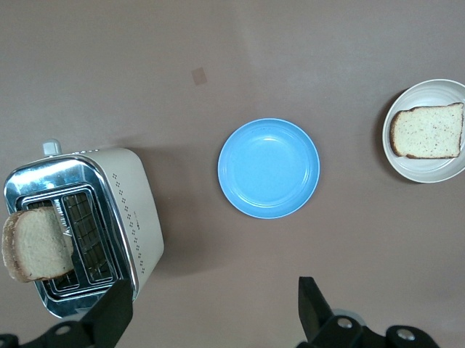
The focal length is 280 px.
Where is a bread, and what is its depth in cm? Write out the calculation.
Location: (425, 132)
Endpoints: (426, 106), (426, 158)
Size in pixels = 158 - 106 = 52 px
True size ≈ 10.0 cm
Distance from the camera = focal length · true size / size in pixels = 280 · 10.0 / 52 = 53.8 cm
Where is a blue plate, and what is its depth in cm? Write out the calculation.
Location: (269, 163)
Endpoints: (218, 168), (319, 168)
Size in pixels = 319 - 218 = 101 px
True size ≈ 19.9 cm
Distance from the camera = focal length · true size / size in pixels = 280 · 19.9 / 101 = 55.2 cm
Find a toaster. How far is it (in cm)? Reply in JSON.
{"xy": [97, 190], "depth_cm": 39.7}
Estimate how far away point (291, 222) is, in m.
0.593
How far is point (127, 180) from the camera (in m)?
0.465
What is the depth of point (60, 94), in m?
0.551
